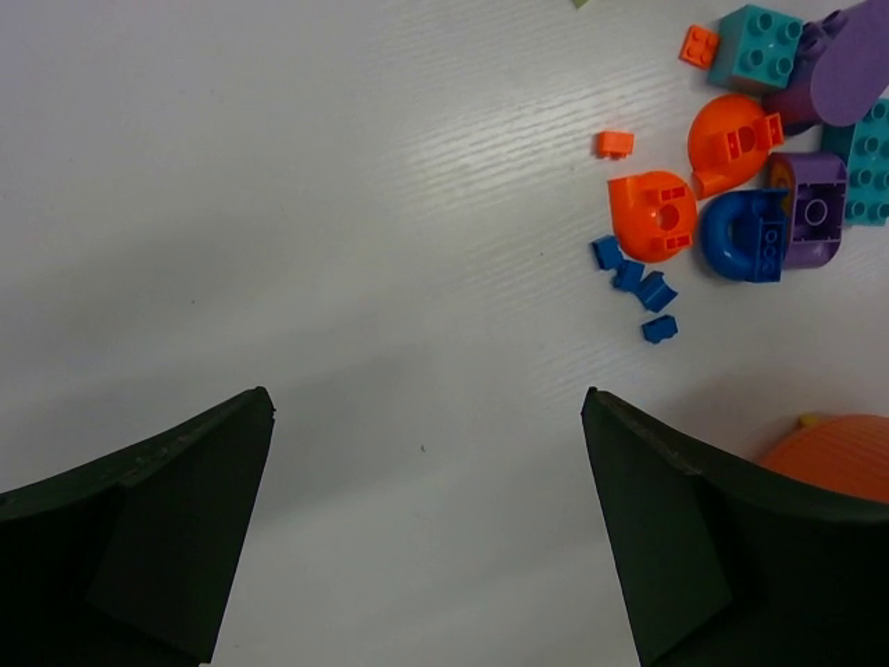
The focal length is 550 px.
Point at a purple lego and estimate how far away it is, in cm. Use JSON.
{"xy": [816, 181], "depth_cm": 27.3}
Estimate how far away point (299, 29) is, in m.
0.235
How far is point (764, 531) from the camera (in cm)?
6.4
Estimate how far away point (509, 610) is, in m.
0.317
